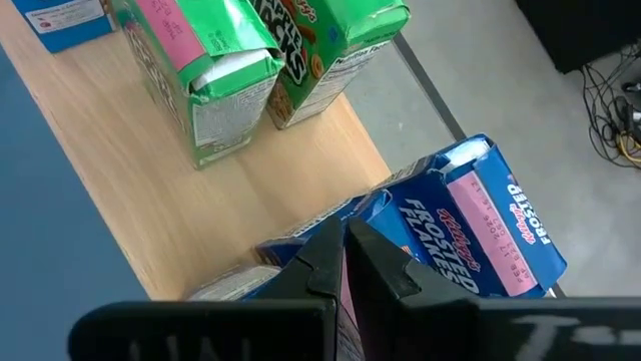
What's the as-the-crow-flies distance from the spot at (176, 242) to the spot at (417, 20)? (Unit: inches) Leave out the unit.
72.8

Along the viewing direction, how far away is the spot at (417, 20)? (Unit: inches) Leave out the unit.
67.6

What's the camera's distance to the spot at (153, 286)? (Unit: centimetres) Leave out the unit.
19.9

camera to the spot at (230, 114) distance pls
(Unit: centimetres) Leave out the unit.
14.2

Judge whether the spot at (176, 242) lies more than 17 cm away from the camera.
Yes

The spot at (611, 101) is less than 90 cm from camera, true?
No

